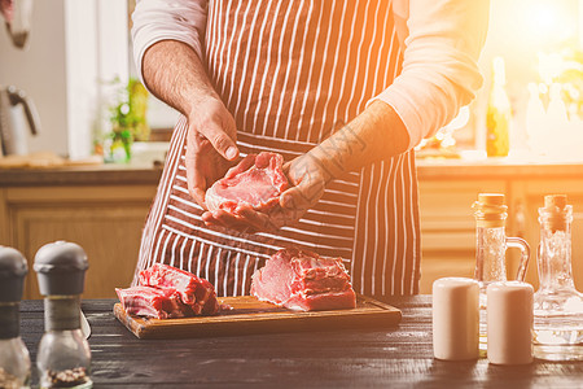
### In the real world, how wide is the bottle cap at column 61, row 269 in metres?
0.05

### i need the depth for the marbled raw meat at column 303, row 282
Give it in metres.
1.73

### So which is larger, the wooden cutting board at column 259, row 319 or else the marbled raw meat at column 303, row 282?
wooden cutting board

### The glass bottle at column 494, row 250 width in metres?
0.07

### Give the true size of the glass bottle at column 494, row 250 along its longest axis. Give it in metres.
0.19

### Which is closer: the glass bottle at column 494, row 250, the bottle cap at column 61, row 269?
bottle cap

